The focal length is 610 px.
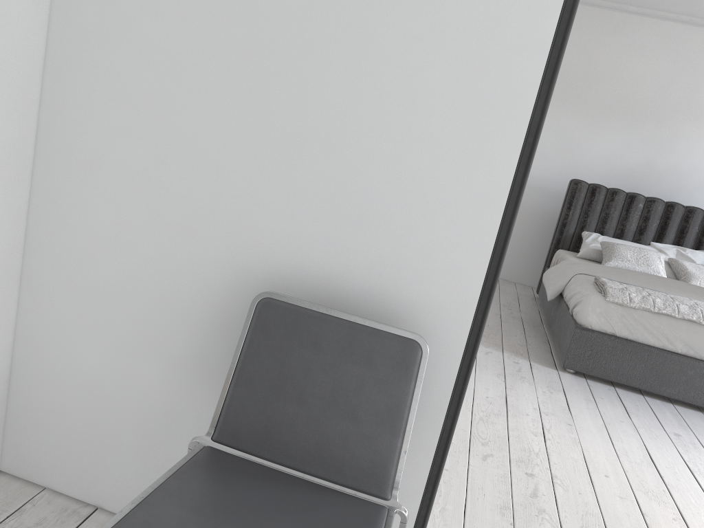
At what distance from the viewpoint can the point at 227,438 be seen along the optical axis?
1.39 m

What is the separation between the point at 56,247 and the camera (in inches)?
64.1

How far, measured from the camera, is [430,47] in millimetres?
1334

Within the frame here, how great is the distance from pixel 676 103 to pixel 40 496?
597 centimetres

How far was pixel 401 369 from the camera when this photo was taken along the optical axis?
1.33 meters

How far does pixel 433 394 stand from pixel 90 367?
0.94 m

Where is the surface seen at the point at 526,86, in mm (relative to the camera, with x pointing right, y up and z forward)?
(373, 374, 1304)

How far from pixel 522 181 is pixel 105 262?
42.9 inches

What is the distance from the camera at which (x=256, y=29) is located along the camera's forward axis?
1410 mm

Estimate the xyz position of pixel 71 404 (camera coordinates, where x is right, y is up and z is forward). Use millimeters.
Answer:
(-783, -399, 1705)

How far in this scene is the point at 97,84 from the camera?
4.99 ft

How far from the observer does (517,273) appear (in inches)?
247

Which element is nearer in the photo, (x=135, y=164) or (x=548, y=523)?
(x=135, y=164)

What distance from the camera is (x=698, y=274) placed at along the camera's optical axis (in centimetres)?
485

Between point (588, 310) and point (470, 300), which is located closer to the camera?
point (470, 300)

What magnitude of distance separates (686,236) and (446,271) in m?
4.85

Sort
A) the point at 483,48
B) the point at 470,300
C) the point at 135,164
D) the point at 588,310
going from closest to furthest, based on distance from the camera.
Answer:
the point at 483,48 < the point at 470,300 < the point at 135,164 < the point at 588,310

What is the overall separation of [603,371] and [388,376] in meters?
2.88

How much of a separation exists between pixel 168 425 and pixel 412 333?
0.75 m

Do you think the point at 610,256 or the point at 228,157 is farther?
the point at 610,256

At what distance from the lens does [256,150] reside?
1460mm

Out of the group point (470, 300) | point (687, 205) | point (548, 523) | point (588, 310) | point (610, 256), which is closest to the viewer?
point (470, 300)

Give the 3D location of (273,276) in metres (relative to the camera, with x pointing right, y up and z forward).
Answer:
(-0.19, -0.03, 1.51)
